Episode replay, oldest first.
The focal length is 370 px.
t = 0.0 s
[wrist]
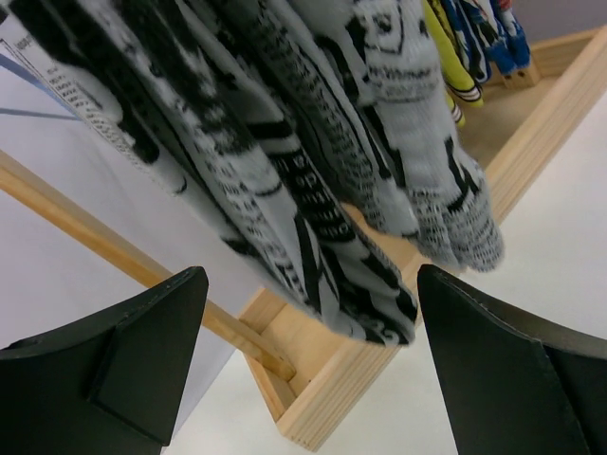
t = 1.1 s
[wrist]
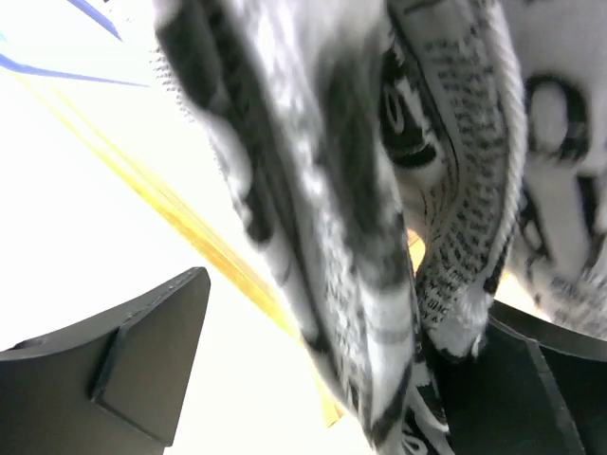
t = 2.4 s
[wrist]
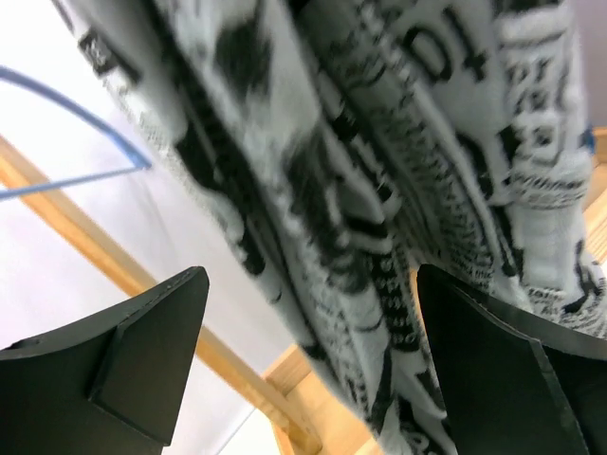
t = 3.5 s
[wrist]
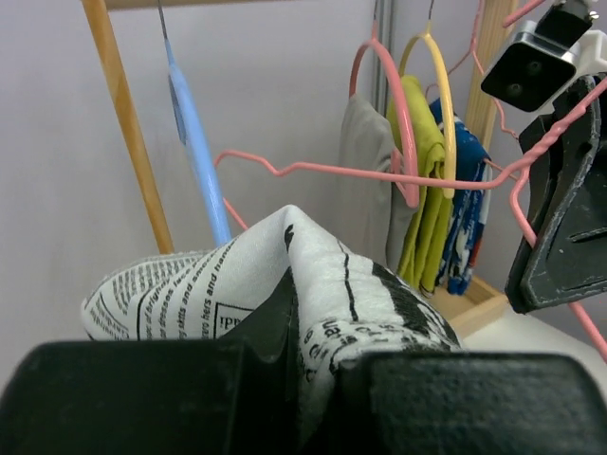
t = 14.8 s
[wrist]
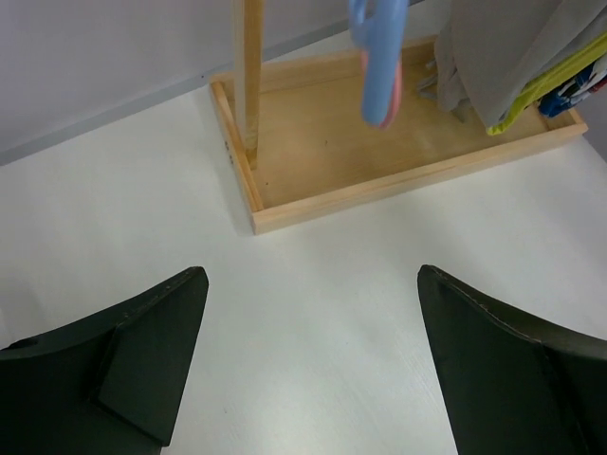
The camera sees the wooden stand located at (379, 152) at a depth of 0.579 m.
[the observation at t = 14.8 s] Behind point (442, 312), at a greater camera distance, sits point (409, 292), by 0.398 m.
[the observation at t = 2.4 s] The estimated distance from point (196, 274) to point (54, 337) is 0.059 m.
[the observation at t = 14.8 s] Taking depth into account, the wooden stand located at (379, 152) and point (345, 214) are 0.120 m apart.
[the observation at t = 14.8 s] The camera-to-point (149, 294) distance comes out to 0.112 m.
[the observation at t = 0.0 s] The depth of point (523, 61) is 0.396 m.
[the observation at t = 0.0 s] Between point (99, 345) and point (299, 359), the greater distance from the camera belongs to point (299, 359).
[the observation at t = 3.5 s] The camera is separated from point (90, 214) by 0.544 m.
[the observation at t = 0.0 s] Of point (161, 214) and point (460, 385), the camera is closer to point (460, 385).
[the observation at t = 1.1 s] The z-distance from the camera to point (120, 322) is 0.090 m.
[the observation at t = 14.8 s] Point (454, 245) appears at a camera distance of 0.554 m.
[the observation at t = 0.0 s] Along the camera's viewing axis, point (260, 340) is 0.452 m out.
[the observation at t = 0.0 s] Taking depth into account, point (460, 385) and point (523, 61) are 0.412 m apart.
